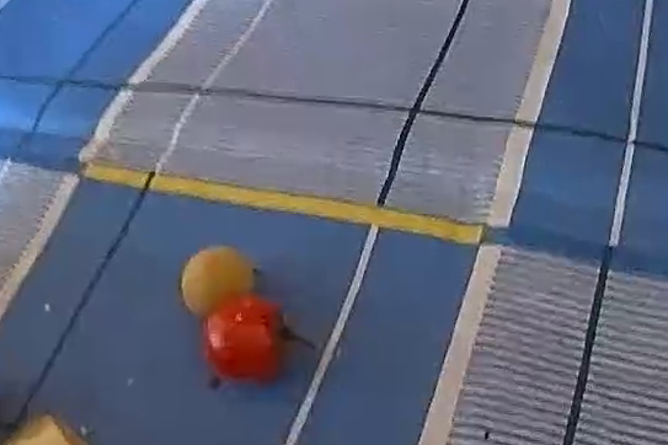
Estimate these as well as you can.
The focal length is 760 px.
Would a ruler show the red fruit as wider than 0.04 meters? (Y/N)
N
